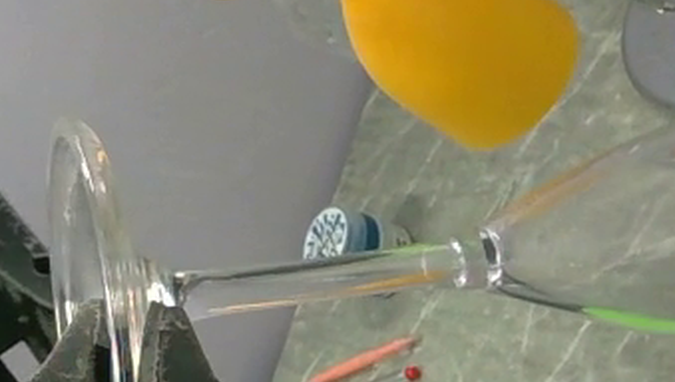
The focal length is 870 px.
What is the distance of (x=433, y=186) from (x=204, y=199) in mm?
217

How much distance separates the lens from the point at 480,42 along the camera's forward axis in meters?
0.41

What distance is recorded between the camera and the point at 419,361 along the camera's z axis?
70.5 centimetres

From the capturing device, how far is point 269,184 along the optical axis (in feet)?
2.82

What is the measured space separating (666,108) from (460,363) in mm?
226

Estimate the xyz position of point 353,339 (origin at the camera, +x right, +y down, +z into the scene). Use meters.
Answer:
(0.011, 0.132, 0.780)

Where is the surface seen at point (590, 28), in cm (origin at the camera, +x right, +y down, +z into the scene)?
(17.9, -11.7, 67.5)

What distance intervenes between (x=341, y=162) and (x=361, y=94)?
0.07 m

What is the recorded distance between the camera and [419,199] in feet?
2.53

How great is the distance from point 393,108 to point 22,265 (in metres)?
0.62

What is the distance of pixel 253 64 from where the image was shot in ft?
2.74

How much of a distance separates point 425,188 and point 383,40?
37.5 centimetres

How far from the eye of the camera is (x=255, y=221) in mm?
857

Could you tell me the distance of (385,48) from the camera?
1.329 ft

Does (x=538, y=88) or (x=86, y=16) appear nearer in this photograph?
(x=538, y=88)

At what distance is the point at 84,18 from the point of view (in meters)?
0.75

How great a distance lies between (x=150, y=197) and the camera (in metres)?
0.80

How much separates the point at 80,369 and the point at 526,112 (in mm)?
354

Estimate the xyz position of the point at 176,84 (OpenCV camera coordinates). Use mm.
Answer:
(-152, -100, 798)
